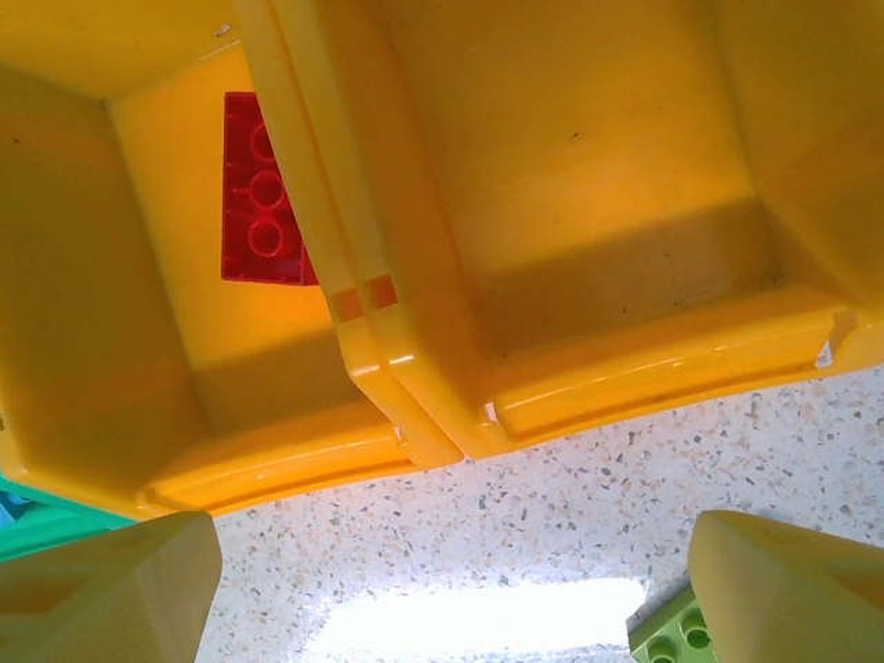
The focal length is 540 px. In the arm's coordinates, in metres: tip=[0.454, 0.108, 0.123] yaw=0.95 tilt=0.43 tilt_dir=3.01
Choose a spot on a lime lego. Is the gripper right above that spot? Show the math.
Lime lego: pixel (677, 636)
Going straight down, the gripper lands at: (498, 439)
Gap right in the picture ≈ 0.057 m
Gap up in the picture ≈ -0.078 m
Picture right, in the arm's axes = (cos(yaw), sin(yaw)) = (cos(0.95), sin(0.95)) = (0.582, 0.813)
Picture up, in the arm's axes = (-sin(yaw), cos(yaw)) = (-0.813, 0.582)
Move = gap right * picture right + gap up * picture up = 0.057 * (0.582, 0.813) + (-0.078) * (-0.813, 0.582) = (0.097, 0.001) m
Target = tip + move = (0.454, 0.108) + (0.097, 0.001) = (0.551, 0.109) m
Distance to move = sqrt(0.097^2 + 0.001^2) = 0.097 m
Lined up (within 0.02 m)? 0.097 >= 0.02, so no
